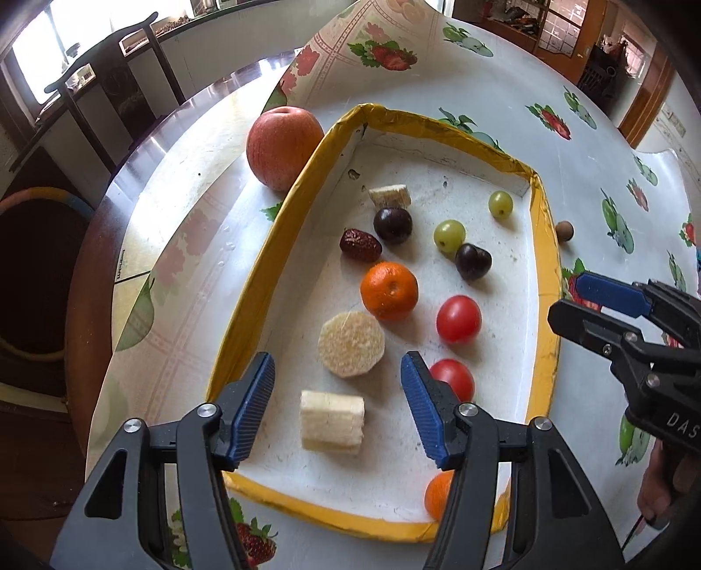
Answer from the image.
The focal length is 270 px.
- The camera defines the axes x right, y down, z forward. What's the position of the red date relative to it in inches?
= 0.6, -1.1, 7.1
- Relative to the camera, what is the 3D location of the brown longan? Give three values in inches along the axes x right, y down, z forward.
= 8.7, -2.2, 7.5
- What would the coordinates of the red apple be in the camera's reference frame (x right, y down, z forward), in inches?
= -1.6, -4.1, 7.0
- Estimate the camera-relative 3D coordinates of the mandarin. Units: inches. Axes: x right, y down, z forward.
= 1.2, 0.1, 6.1
